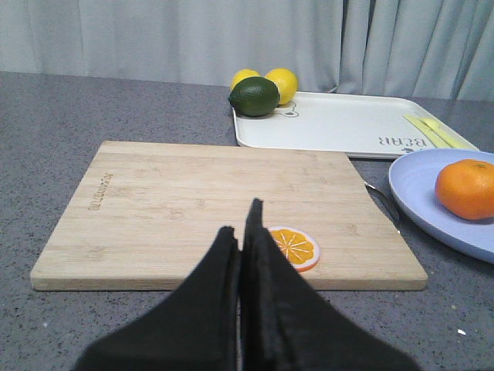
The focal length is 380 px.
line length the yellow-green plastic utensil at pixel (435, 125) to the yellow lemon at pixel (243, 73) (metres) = 0.359
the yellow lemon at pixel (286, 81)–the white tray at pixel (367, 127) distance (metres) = 0.166
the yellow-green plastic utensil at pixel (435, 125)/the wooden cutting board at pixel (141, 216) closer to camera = wooden cutting board
